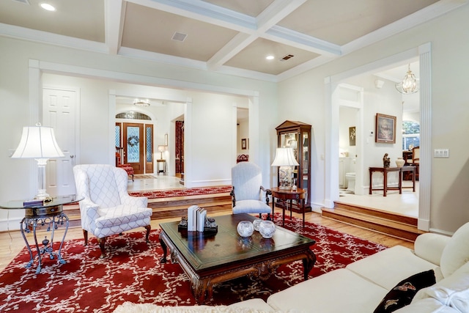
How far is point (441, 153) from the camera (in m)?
3.203
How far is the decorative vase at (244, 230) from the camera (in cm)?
222.3
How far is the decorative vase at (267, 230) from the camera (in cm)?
220.1
